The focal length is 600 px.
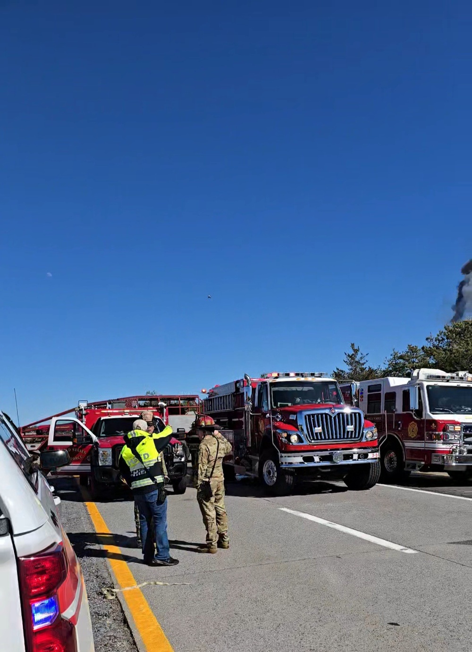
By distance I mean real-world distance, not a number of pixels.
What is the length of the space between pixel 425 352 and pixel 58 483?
31.1 metres

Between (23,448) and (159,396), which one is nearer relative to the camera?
(23,448)

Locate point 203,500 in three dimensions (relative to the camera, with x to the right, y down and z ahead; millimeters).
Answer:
(-409, 2173, 7438)

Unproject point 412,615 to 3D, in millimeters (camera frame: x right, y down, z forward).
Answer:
(1403, 2299, 4730)

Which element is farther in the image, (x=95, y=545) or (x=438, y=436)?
(x=438, y=436)

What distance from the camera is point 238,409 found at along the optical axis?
15.0 meters

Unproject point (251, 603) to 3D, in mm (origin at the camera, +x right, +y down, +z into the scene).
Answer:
(137, 2409, 5176)

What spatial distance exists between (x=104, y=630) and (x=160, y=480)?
2.10 meters

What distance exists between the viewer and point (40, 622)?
1.98 metres

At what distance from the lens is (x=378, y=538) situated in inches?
299

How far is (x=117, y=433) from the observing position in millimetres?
13562

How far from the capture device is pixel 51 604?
203 centimetres

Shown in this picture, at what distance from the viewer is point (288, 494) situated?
12305 mm

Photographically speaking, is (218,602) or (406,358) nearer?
(218,602)

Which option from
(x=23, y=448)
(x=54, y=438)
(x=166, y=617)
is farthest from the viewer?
(x=54, y=438)

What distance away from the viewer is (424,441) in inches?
557

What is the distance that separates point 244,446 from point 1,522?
12273mm

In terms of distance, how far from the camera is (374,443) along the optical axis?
12586 mm

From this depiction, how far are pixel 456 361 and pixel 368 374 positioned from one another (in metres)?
13.2

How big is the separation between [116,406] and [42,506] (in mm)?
18191

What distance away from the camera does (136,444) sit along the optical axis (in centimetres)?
666

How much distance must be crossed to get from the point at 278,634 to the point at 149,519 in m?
2.51

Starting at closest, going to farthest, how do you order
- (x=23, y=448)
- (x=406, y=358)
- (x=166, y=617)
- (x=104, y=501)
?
(x=23, y=448) → (x=166, y=617) → (x=104, y=501) → (x=406, y=358)
